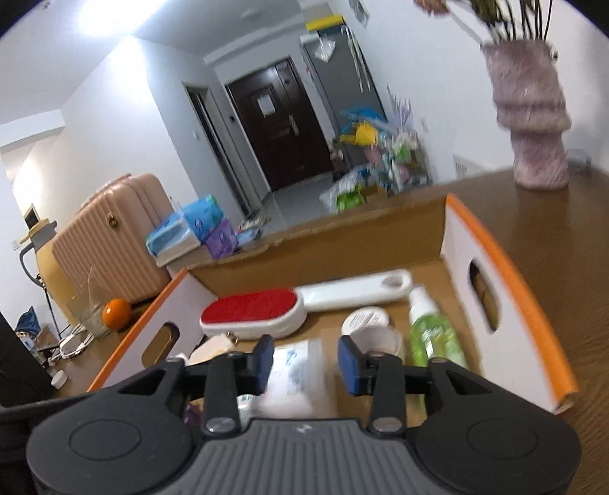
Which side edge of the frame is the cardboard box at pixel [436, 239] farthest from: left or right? left
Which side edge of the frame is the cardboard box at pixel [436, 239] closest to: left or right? right
